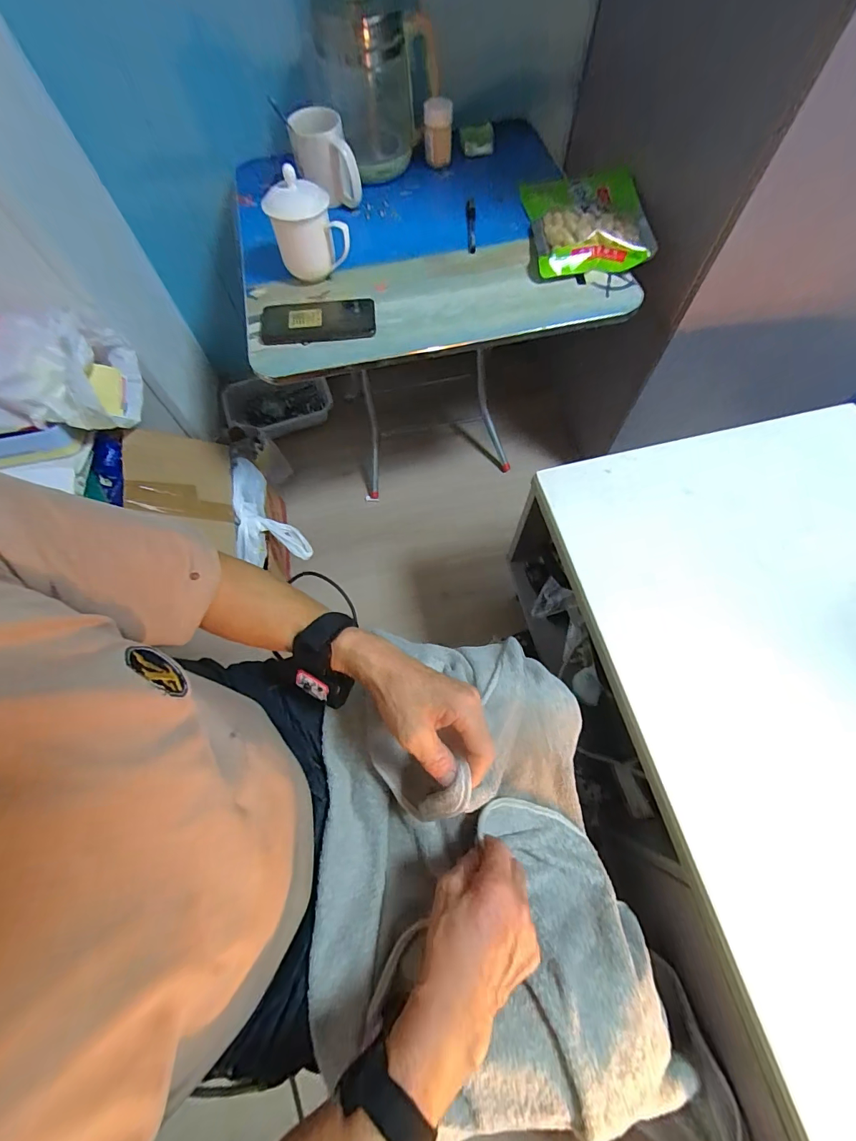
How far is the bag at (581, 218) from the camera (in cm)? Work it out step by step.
Edges: (532, 252), (653, 233)
True size across the line of sight ≈ 19.3 cm
Size in the image = sqrt((653 - 532)^2 + (252 - 233)^2) = 122 px
Focal length ≈ 420 px
Distance = focal length * true size / size in the image = 420 * 19.3 / 122 = 66.4 cm
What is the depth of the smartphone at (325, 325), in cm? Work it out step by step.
Edges: (260, 327), (376, 317)
True size across the line of sight ≈ 16.9 cm
Size in the image = sqrt((376 - 260)^2 + (327 - 317)^2) = 116 px
Distance = focal length * true size / size in the image = 420 * 16.9 / 116 = 61.2 cm
